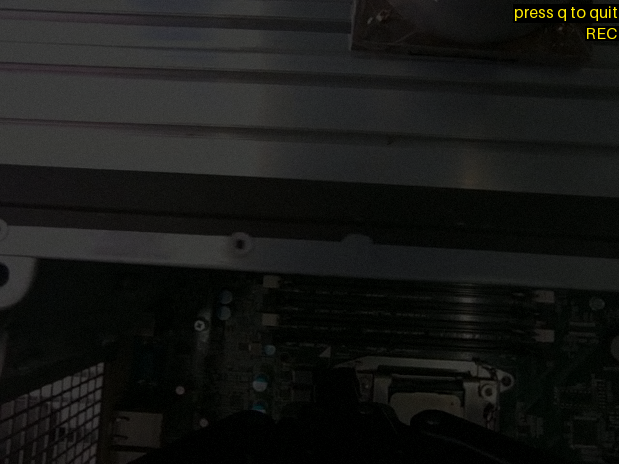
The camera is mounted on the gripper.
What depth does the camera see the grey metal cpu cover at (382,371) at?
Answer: 21.6 centimetres
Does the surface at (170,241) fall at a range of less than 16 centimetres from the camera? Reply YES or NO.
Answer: YES
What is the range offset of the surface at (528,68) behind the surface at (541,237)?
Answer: 18.3 centimetres
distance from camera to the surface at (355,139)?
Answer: 25.9 centimetres
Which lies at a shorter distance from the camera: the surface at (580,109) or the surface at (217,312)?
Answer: the surface at (217,312)
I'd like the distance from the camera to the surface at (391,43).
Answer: 25.1 centimetres
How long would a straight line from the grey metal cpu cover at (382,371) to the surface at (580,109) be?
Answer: 21.8 centimetres
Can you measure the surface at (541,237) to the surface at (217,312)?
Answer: 18.1 centimetres
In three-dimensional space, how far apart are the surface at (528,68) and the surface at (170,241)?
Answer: 27.9 centimetres
